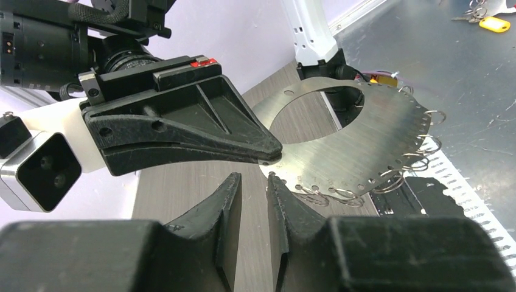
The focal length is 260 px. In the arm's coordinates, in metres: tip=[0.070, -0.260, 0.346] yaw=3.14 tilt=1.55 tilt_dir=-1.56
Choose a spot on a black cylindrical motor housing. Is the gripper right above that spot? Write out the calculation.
Black cylindrical motor housing: at (44, 47)
Where the gripper would land: (395, 283)
Error right in the picture ≈ -0.110 m
Error up in the picture ≈ 0.095 m
Picture right, in the arm's axes = (cos(yaw), sin(yaw)) = (cos(3.14), sin(3.14)) = (-1.000, 0.002)
Picture up, in the arm's axes = (-sin(yaw), cos(yaw)) = (-0.002, -1.000)
Move = error right × picture right + error up × picture up = -0.110 × (-1.000, 0.002) + 0.095 × (-0.002, -1.000) = (0.110, -0.095) m
New position = tip + move = (0.070, -0.260) + (0.110, -0.095) = (0.180, -0.355) m
Length of the move = √(0.110² + (-0.095)²) = 0.145 m
Lined up (within 0.02 m)? 0.145 ≥ 0.02, so no
